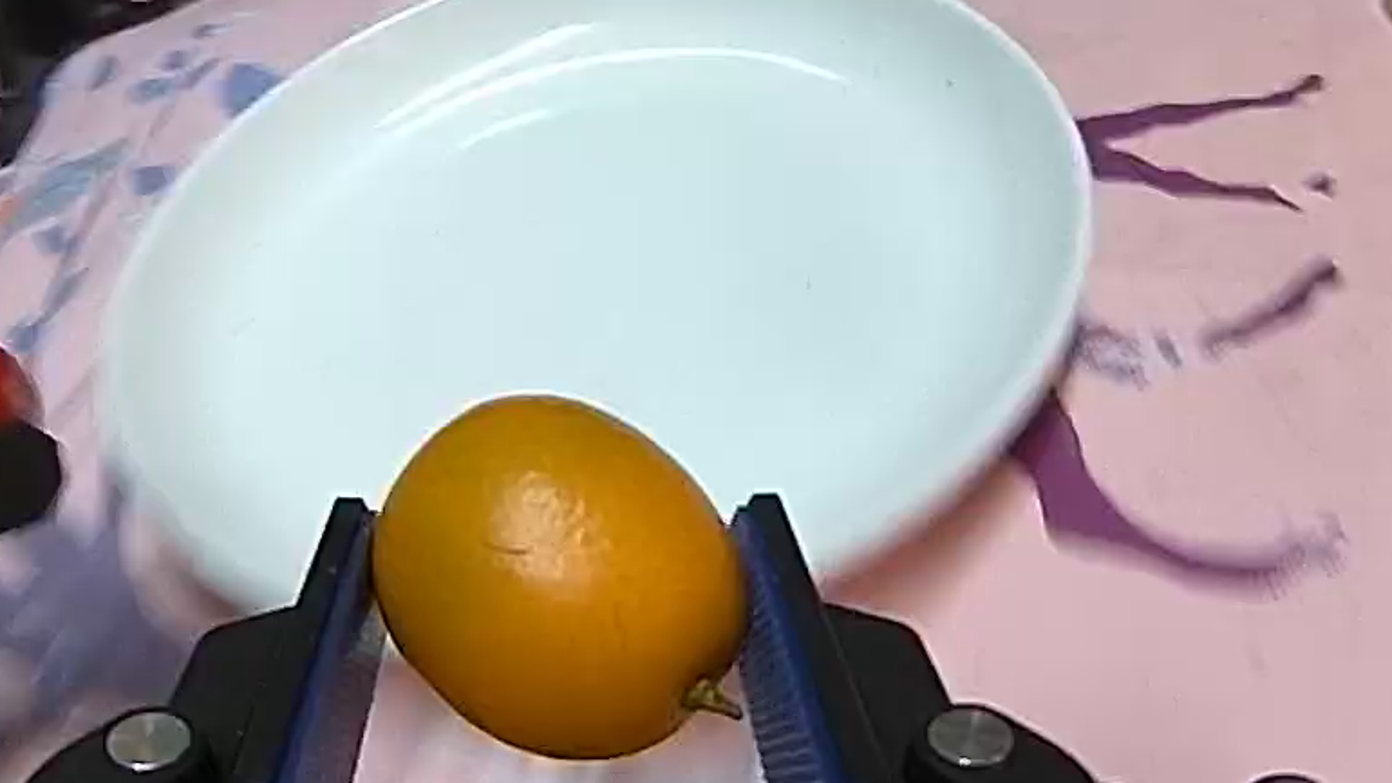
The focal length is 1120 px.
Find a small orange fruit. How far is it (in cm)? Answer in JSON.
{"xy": [555, 572], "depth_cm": 10.0}
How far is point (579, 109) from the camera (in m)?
0.352
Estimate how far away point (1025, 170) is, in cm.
25.6
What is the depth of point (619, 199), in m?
0.316
